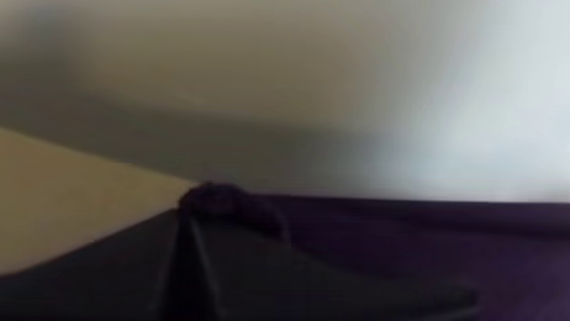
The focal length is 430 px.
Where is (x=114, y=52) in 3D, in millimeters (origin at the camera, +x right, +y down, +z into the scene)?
(-135, -86, 312)

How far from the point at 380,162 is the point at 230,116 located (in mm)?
171

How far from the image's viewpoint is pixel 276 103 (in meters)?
0.370

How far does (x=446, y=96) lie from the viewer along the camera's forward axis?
40.2 centimetres

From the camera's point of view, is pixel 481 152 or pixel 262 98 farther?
pixel 481 152

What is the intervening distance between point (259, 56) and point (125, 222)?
0.186m

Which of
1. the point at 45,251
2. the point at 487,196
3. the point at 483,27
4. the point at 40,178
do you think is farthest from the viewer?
the point at 487,196

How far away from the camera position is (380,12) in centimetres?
33.0

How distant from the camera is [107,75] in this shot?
323 mm

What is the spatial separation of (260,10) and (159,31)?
0.265 ft

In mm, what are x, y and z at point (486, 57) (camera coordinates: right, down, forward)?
(203, -92, 378)

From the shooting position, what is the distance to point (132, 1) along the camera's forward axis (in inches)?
11.36

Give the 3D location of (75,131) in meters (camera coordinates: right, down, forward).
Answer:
(-0.189, -0.024, 0.354)

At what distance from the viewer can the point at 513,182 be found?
0.521 meters

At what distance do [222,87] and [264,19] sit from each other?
6.9 cm

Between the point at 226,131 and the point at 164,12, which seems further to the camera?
the point at 226,131

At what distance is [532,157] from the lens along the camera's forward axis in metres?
0.496

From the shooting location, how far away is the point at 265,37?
32.7 cm

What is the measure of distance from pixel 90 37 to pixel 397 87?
27.3cm

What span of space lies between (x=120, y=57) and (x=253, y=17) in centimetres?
11.2

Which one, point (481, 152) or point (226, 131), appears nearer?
point (226, 131)

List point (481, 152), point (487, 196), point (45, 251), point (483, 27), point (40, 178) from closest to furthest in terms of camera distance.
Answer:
point (45, 251), point (40, 178), point (483, 27), point (481, 152), point (487, 196)

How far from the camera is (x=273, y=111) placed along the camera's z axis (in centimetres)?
37.5
